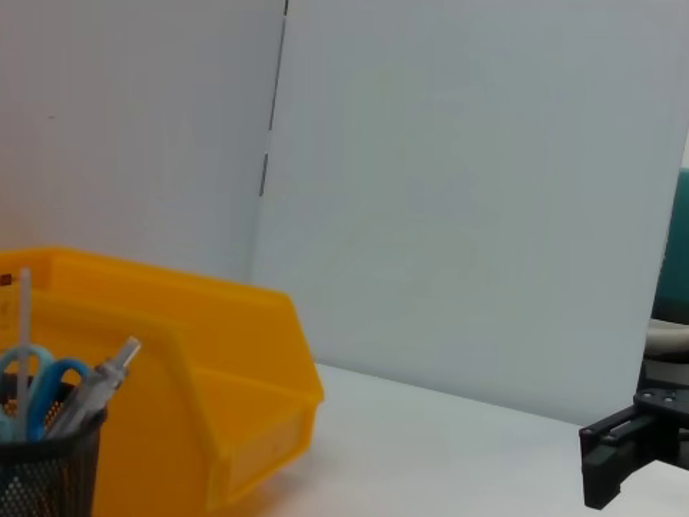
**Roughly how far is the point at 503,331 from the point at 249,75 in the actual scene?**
34.7 centimetres

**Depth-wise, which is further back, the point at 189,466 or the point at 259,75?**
the point at 259,75

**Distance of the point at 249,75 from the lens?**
84.1 centimetres

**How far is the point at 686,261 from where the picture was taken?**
173.3 centimetres

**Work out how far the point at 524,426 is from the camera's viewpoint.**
77.4 centimetres

